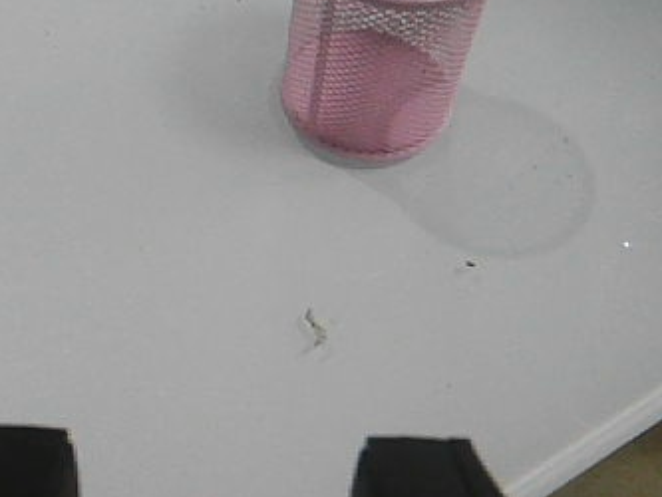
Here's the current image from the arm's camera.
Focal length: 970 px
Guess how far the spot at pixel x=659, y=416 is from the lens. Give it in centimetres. 40.2
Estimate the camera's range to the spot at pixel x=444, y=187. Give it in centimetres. 45.1
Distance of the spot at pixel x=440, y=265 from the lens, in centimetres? 42.7
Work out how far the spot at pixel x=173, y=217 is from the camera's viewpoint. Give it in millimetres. 424
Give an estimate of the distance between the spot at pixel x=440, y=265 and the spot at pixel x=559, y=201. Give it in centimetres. 6.7
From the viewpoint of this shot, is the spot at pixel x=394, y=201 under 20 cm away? No.
